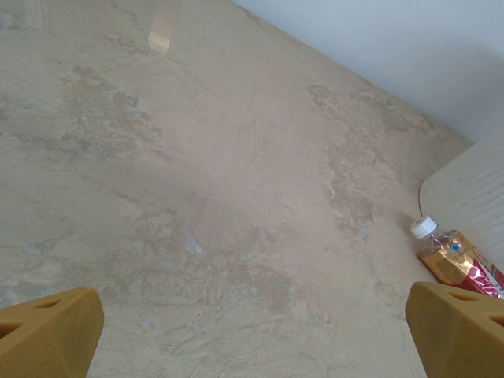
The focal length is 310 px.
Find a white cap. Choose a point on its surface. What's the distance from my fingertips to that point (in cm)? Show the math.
Where the fingertips would meet: at (251, 299), depth ≈ 9.4 cm
White cap: at (424, 226), depth ≈ 40.1 cm
Forward = object depth - fingertip depth = 40.1 - 9.4 = 30.7 cm
Right of the fingertips ≈ 23.0 cm
Down from the fingertips ≈ 1.8 cm
Total distance = sqrt(forward^2 + right^2 + down^2) = sqrt(30.7^2 + 23.0^2 + 1.8^2) = 38.4 cm
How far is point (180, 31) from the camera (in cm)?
44.5
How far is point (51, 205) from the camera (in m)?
0.25
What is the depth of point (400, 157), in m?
0.54
